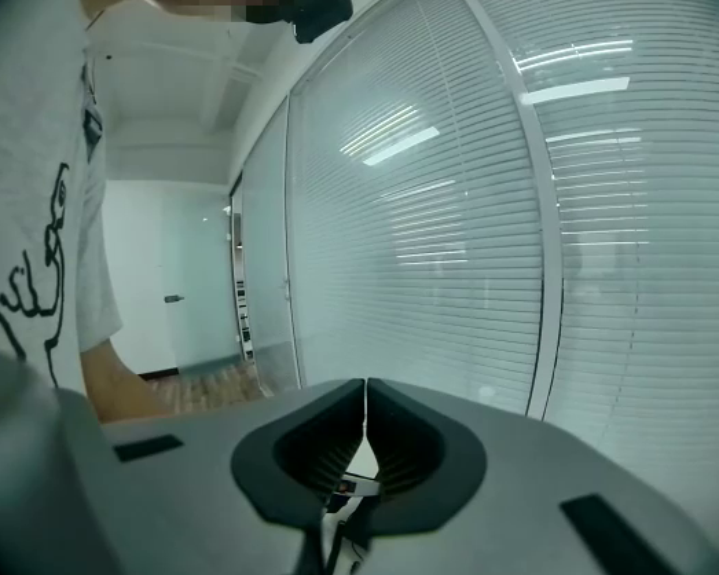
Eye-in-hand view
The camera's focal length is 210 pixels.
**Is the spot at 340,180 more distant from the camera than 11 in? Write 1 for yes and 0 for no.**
1

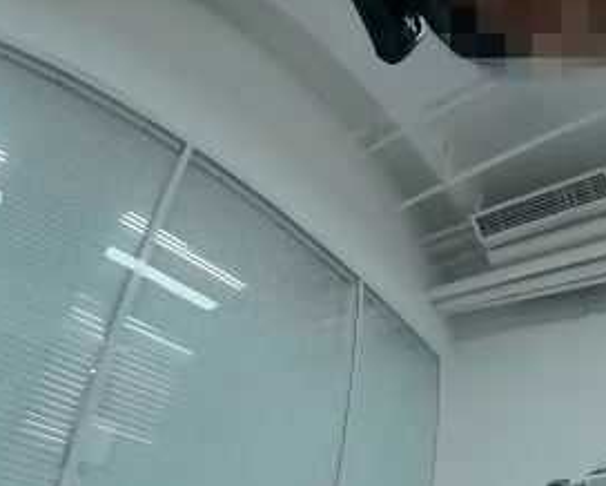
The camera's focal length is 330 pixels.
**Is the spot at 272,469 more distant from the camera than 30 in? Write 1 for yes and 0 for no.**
1

